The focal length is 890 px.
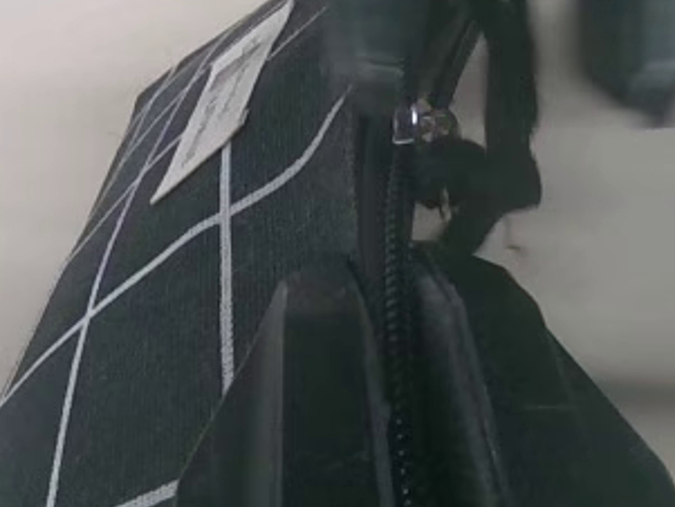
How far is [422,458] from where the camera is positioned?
7.1 cm

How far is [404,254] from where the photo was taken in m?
0.088

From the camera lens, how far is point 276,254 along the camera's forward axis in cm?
12.9

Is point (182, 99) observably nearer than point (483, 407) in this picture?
No

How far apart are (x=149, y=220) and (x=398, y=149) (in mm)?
88

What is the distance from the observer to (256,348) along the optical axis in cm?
7.4

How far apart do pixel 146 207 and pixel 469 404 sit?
0.420ft

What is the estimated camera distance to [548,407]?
0.067 meters

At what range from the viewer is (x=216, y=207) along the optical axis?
15.9 cm

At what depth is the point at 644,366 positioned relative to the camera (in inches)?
7.51

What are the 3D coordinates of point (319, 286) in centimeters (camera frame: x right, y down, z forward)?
(-0.2, 0.3, 7.9)

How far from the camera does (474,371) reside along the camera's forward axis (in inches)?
2.74

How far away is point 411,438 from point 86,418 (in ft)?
0.272

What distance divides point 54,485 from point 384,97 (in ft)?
0.255

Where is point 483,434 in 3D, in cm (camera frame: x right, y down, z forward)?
(1.1, 1.3, 6.5)
